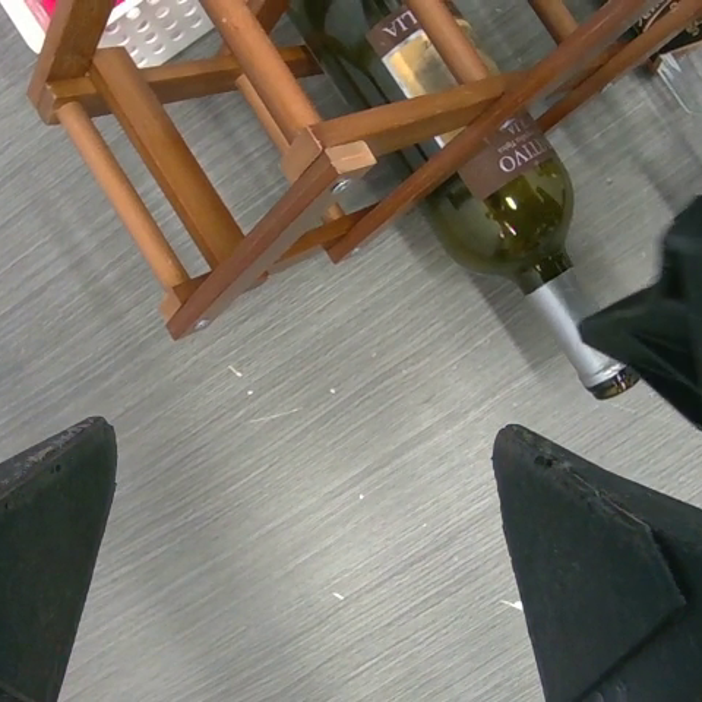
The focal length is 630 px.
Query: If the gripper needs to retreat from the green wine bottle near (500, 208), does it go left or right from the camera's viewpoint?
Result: left
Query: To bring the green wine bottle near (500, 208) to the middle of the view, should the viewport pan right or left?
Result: right
